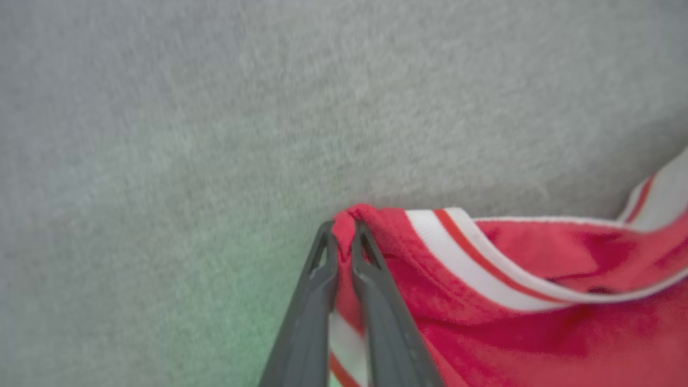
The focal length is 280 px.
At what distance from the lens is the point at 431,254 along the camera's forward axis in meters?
0.089

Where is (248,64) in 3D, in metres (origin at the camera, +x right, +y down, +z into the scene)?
(-0.036, -0.050, 0.103)

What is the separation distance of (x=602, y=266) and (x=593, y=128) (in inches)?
2.07

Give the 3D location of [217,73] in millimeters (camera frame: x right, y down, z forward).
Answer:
(-49, -46, 104)

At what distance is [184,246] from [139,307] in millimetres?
31

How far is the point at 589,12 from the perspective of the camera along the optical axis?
0.100m

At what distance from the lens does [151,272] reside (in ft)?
0.347

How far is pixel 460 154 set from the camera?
10.2 cm

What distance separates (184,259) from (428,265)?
91 millimetres

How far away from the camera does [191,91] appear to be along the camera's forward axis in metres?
0.104

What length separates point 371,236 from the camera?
91 millimetres

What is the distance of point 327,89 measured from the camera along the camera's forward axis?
0.337ft

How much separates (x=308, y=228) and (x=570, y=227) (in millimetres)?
93

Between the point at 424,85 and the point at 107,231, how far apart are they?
0.448 feet

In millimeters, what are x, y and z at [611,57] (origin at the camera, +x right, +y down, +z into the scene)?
(107, -54, 100)

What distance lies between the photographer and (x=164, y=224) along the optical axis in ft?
0.345

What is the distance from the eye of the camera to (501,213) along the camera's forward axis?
103 millimetres

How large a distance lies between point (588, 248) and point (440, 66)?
8.6cm
